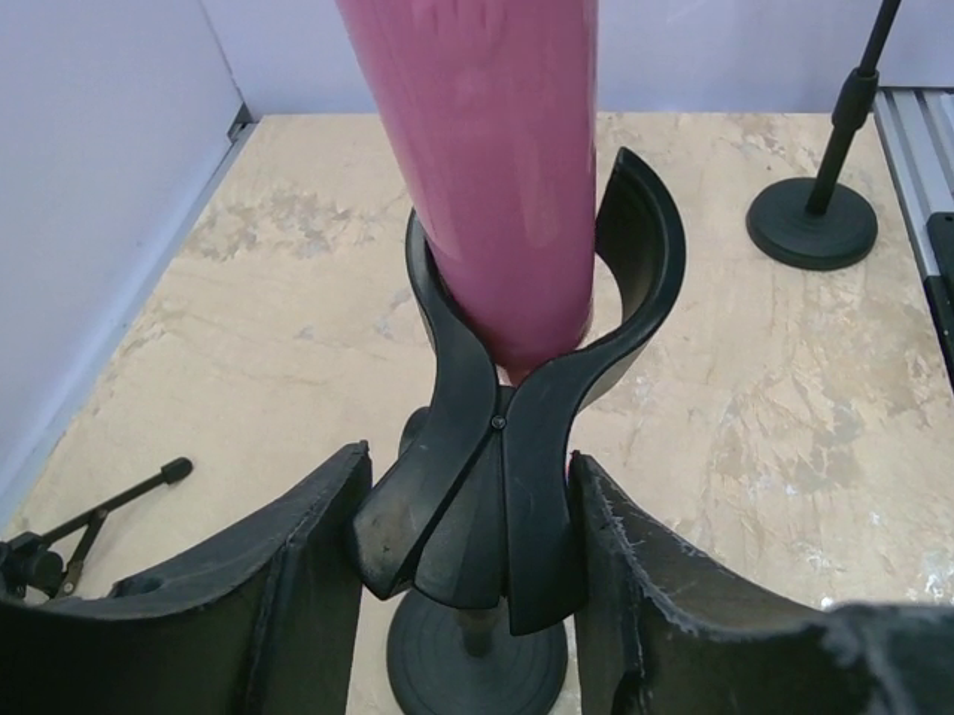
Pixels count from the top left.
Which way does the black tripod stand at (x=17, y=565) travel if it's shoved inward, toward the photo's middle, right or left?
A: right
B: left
A: right
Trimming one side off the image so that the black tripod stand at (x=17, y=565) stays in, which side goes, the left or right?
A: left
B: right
B: right
